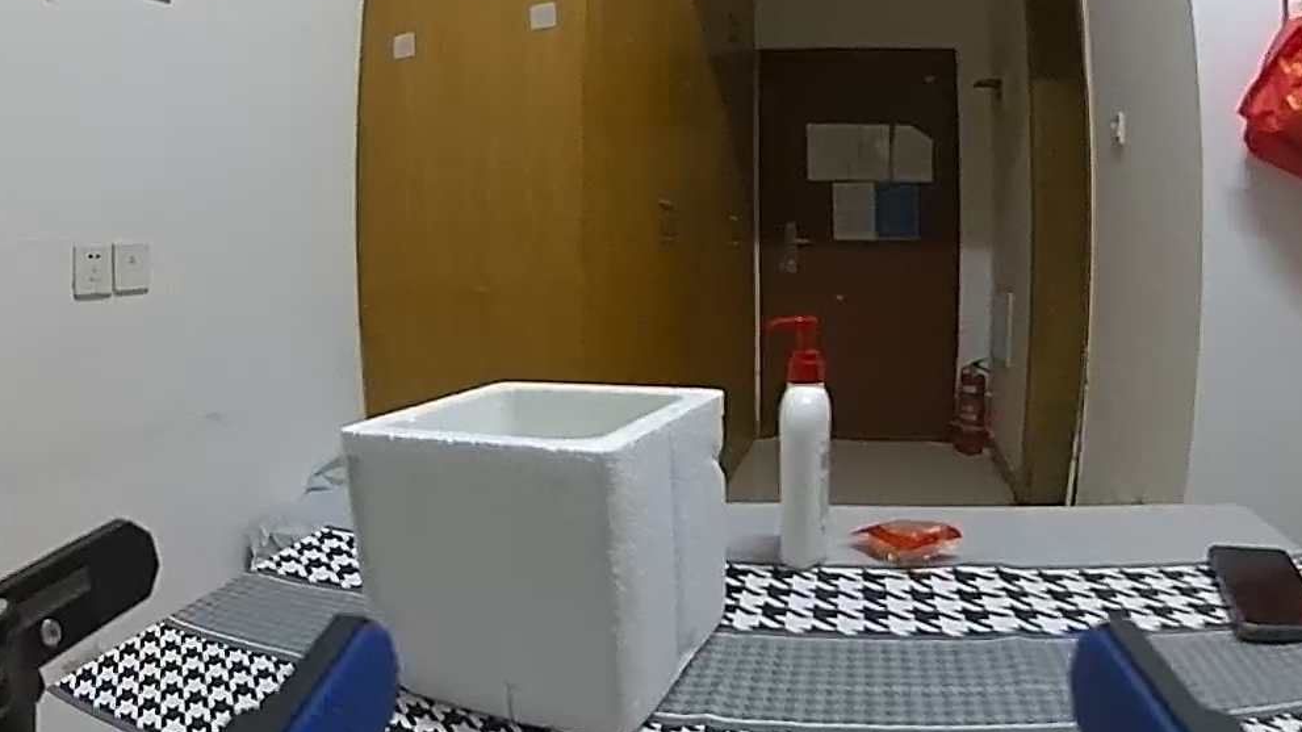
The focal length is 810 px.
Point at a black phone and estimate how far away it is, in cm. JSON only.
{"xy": [1275, 607], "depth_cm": 47.3}
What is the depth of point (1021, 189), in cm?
316.0
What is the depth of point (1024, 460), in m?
3.06
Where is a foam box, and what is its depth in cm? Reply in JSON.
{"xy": [538, 530], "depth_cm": 38.5}
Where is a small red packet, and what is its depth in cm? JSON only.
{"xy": [896, 542], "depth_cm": 64.8}
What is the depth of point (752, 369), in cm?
413.6
